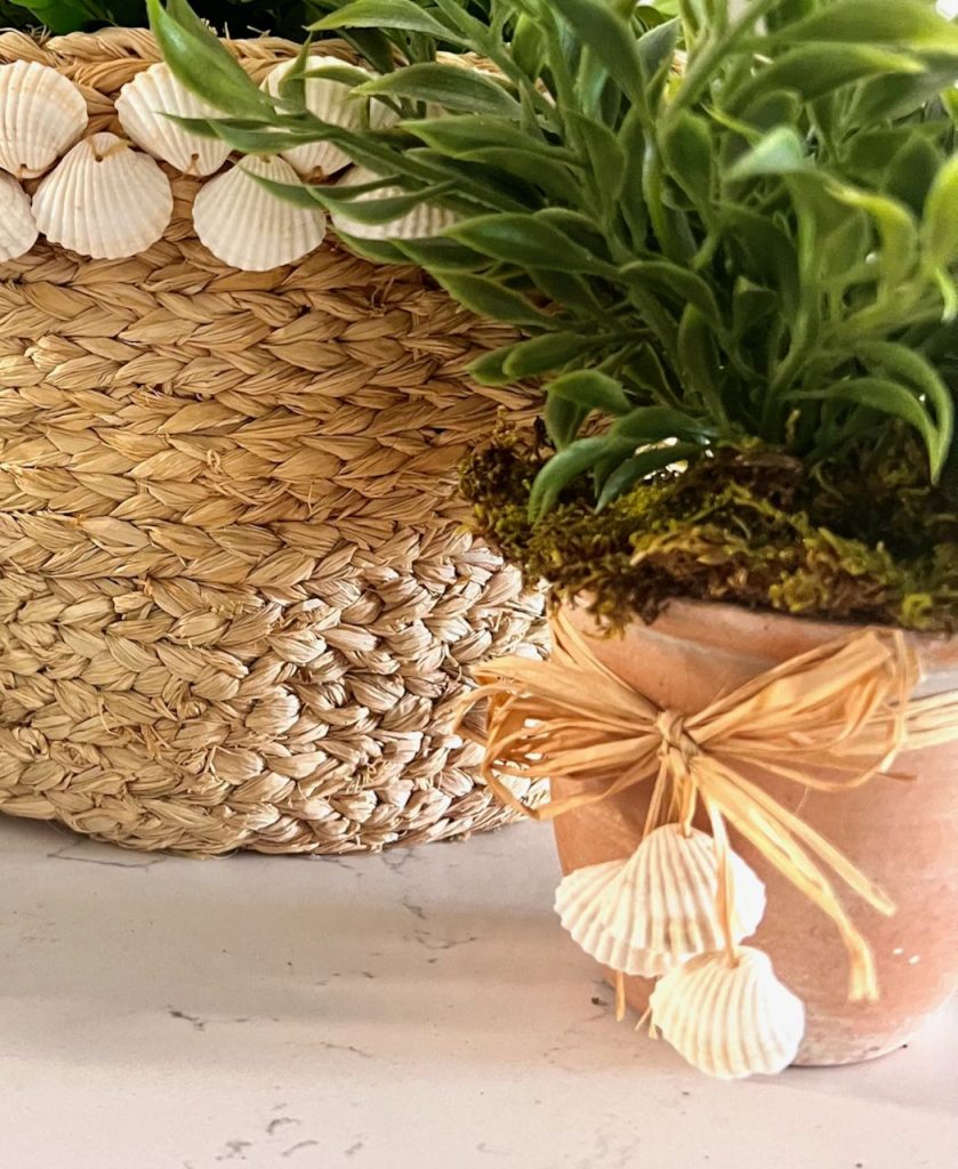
length the scallop shell near x=659, y=904 please
Answer in cm. 4.6 cm.
